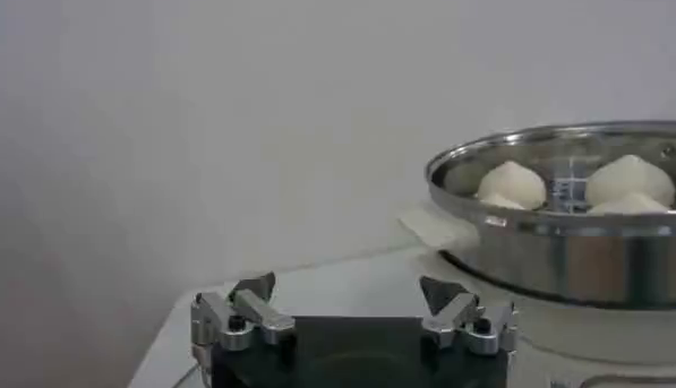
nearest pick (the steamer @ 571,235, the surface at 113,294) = the steamer @ 571,235
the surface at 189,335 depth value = 59 cm
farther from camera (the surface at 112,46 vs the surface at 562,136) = the surface at 112,46
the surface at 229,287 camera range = 70 cm
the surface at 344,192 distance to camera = 67 cm
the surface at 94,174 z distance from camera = 64 cm
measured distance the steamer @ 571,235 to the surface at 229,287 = 59 cm
